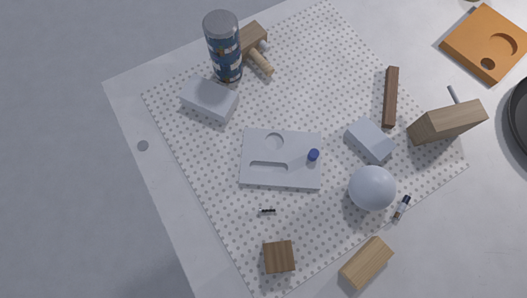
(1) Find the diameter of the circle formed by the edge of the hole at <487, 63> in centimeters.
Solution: 2.7 cm
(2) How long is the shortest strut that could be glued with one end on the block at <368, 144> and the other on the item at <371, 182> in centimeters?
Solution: 1.7 cm
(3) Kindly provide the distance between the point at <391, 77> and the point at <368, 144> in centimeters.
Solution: 14.4 cm
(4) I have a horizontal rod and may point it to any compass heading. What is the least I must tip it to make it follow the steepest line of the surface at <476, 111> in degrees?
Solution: 0 degrees
